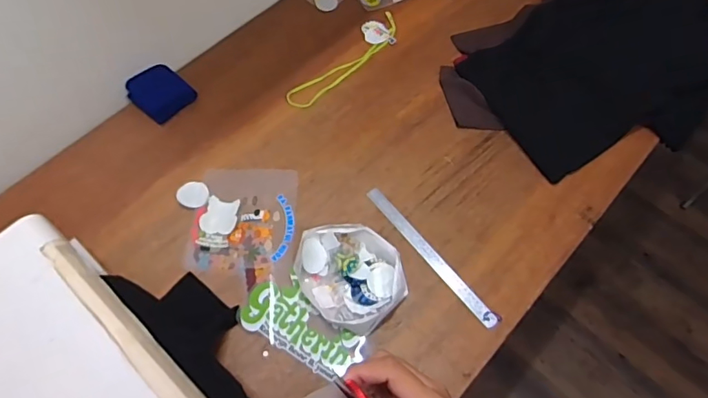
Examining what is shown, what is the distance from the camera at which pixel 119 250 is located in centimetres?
92.0

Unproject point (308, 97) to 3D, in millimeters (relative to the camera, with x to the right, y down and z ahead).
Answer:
(-100, -222, 1075)

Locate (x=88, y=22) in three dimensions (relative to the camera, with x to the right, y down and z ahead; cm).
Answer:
(-52.8, -34.9, 97.0)

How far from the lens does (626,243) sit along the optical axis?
1.748 meters

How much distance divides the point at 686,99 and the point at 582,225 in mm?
377

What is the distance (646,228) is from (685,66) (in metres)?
0.922

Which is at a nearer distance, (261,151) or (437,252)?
(437,252)

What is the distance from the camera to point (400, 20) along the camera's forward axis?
1196 millimetres

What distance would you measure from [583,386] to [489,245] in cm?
94.0

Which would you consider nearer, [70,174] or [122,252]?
[122,252]

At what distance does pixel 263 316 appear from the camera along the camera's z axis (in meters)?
0.843

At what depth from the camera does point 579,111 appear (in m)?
1.063

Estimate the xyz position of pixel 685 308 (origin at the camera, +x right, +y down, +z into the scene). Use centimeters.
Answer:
(112.8, 37.2, 166.2)

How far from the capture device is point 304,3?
1.234m

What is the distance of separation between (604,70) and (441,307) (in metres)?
0.651

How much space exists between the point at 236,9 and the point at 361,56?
0.308 m

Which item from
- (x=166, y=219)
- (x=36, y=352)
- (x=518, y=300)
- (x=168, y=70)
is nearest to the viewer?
(x=36, y=352)

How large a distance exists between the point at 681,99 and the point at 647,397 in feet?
3.279

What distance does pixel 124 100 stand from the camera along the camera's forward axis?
108.7 cm

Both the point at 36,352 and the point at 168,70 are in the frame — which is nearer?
the point at 36,352

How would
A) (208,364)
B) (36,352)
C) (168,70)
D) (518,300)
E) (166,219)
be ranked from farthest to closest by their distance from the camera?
(168,70), (166,219), (518,300), (208,364), (36,352)

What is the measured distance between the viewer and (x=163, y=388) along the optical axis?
63.3 cm

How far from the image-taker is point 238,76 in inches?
43.50
